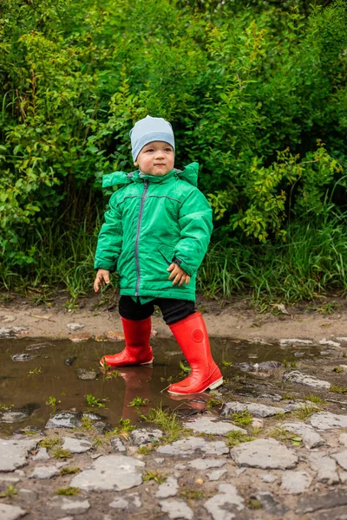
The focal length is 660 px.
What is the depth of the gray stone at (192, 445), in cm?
275.8
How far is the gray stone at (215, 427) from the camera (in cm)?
300.2
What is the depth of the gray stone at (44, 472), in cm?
252.1
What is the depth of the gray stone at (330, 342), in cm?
452.0
